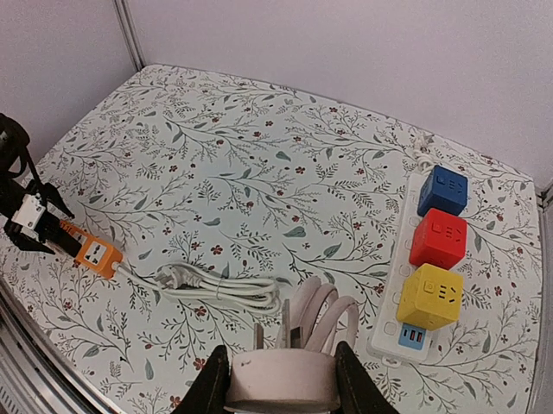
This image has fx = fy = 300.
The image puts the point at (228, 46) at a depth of 64.0 centimetres.
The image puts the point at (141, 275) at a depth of 40.7 centimetres.
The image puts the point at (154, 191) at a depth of 50.0 centimetres.
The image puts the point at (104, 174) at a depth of 52.9 centimetres.
